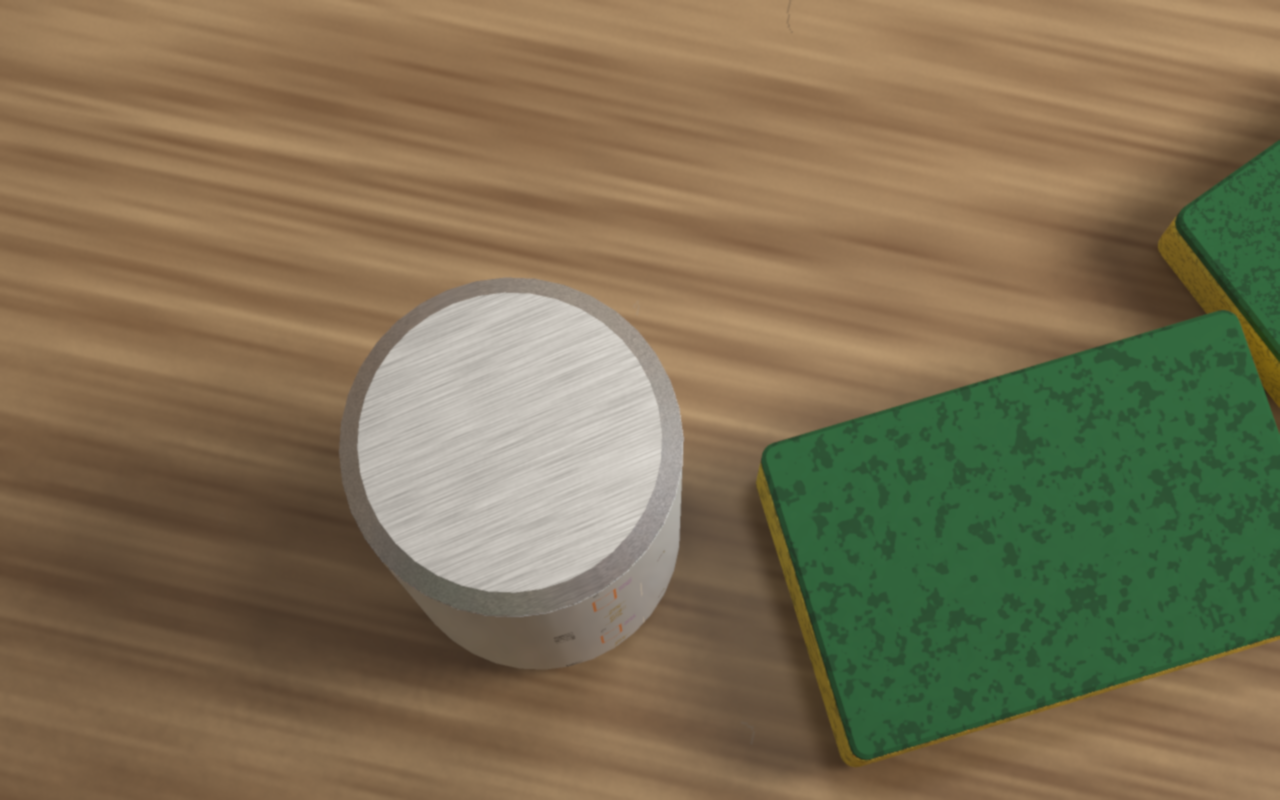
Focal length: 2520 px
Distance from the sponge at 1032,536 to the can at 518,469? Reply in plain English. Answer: The distance of the can at 518,469 from the sponge at 1032,536 is about 13.9 centimetres.
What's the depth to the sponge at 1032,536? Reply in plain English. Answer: Measured from the camera, the sponge at 1032,536 is 56.0 centimetres away.
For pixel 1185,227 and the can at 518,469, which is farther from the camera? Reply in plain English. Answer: Of pixel 1185,227 and the can at 518,469, the one with the larger depth is pixel 1185,227.
